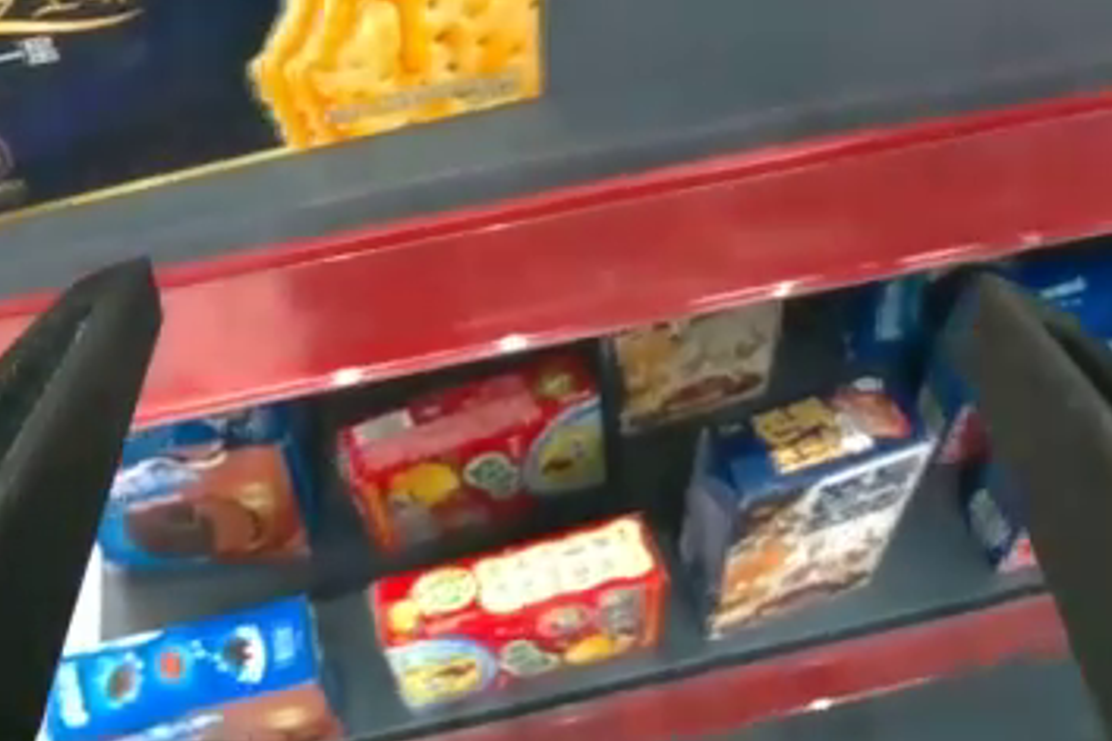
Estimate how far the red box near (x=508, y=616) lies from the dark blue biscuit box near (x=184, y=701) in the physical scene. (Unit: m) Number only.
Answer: 0.165
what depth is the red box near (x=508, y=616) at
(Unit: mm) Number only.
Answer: 524
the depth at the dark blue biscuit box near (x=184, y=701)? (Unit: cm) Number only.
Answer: 50.1
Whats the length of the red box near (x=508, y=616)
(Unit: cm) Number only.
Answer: 14.8
